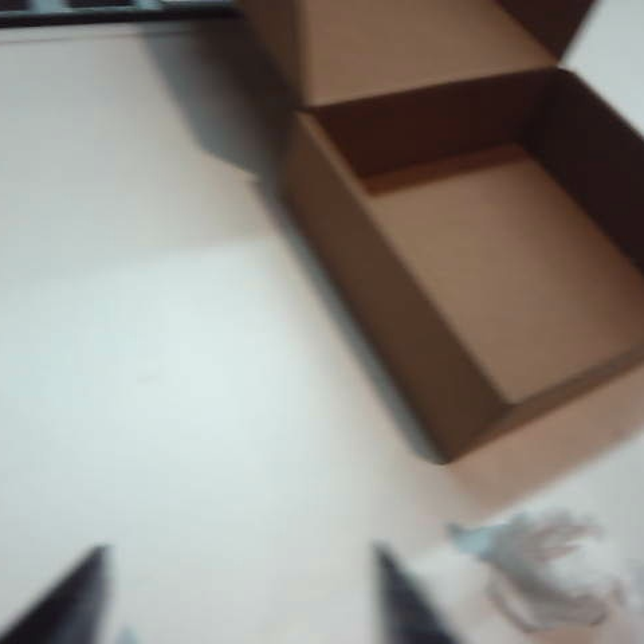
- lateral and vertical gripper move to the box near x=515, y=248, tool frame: right 14.1 centimetres / down 6.4 centimetres
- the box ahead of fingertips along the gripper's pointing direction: 29.0 centimetres
